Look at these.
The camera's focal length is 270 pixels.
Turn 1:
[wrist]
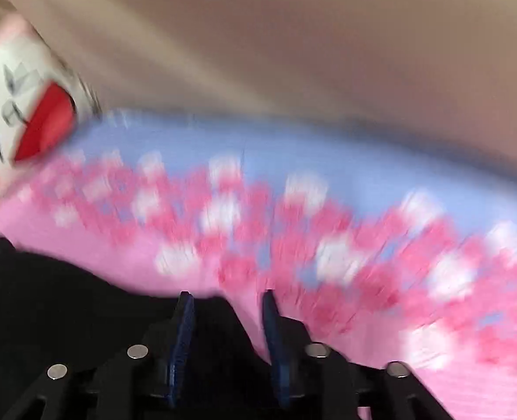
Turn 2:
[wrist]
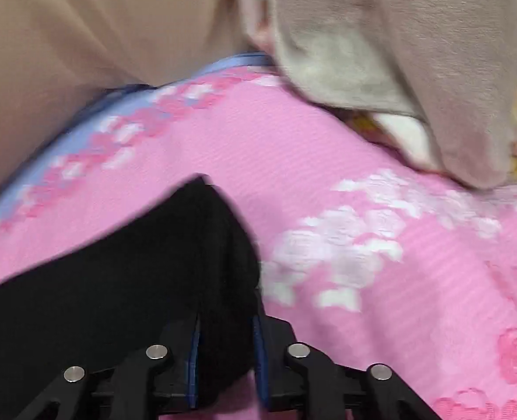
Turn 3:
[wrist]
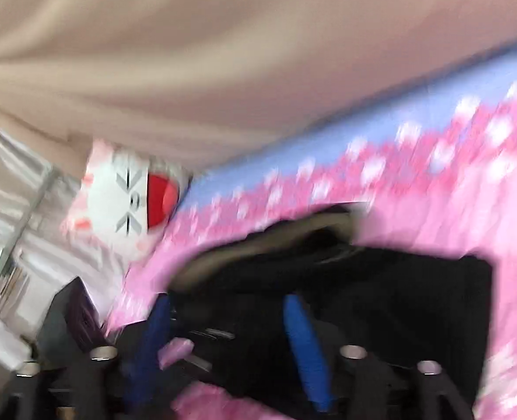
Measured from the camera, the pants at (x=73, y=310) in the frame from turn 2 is 148 millimeters away.
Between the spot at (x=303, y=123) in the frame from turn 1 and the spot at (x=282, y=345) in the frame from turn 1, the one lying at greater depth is the spot at (x=303, y=123) in the frame from turn 1.
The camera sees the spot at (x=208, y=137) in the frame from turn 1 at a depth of 284 millimeters.
